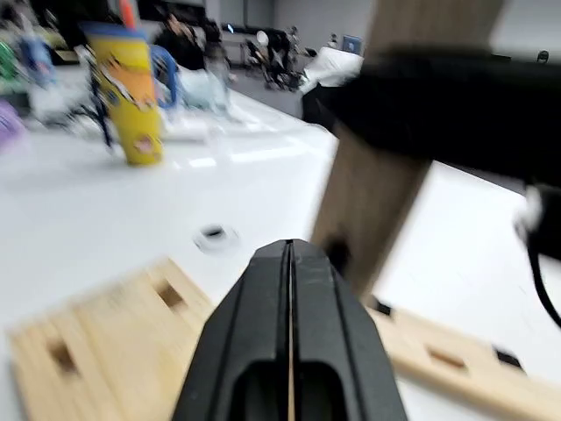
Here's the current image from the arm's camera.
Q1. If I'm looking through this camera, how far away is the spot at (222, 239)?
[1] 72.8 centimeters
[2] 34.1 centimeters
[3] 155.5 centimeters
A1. [2]

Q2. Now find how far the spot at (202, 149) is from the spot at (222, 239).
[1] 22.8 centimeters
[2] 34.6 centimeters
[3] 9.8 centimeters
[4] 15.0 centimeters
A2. [2]

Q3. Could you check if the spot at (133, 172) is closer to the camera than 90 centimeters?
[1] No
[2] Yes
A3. [2]

